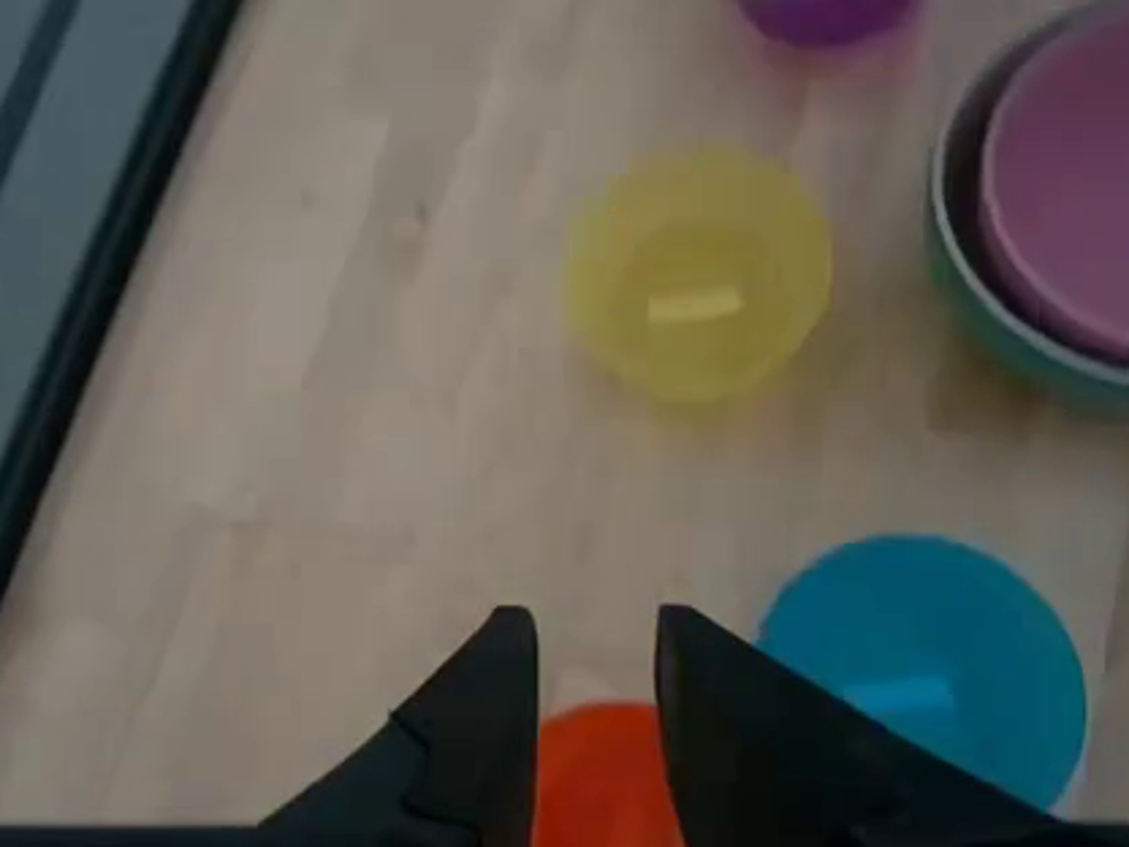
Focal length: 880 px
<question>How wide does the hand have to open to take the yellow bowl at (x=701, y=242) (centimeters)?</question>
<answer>11.7cm</answer>
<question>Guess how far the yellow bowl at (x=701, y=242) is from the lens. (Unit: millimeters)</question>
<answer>434mm</answer>
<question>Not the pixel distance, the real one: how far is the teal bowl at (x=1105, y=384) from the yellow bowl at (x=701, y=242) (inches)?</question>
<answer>7.5in</answer>
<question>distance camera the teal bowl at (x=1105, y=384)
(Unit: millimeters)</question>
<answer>322mm</answer>
